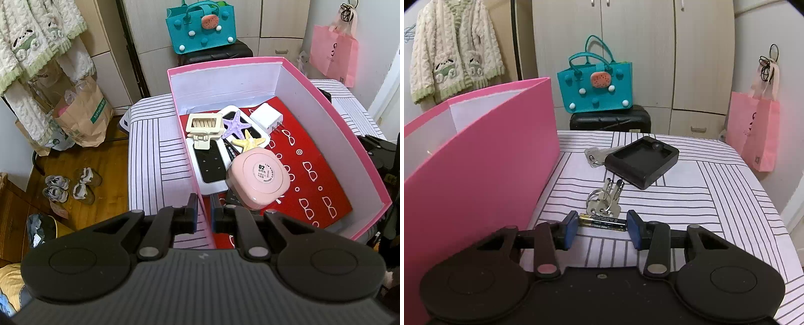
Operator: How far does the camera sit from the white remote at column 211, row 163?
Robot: 26.7cm
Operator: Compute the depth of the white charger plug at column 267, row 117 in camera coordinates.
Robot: 29.7cm
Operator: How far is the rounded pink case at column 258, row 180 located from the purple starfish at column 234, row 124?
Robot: 11.3cm
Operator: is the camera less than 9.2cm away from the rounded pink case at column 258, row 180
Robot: No
